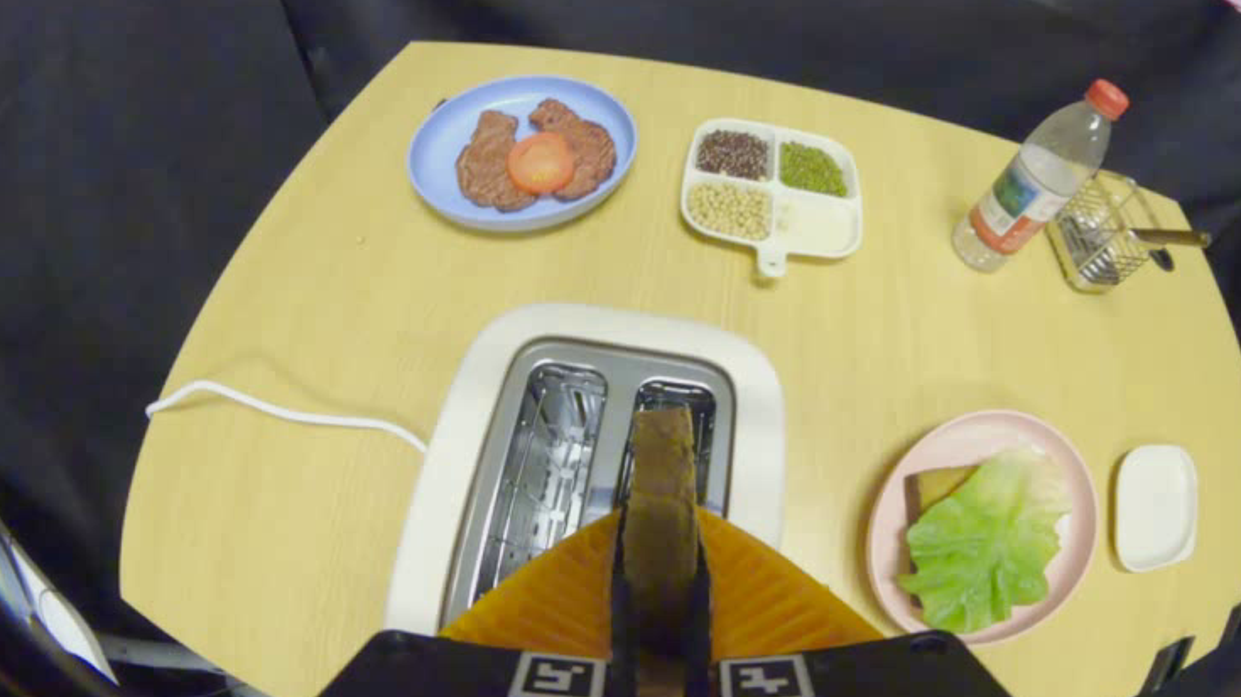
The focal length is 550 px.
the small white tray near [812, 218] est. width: 6.3 inches
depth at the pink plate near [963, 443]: 13.0 inches
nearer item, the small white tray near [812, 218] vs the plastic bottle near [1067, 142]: the plastic bottle
